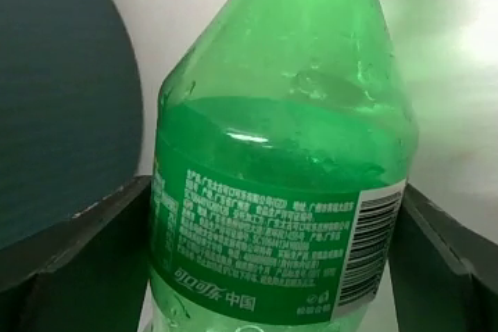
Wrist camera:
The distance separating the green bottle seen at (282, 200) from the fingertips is 4.8 centimetres.
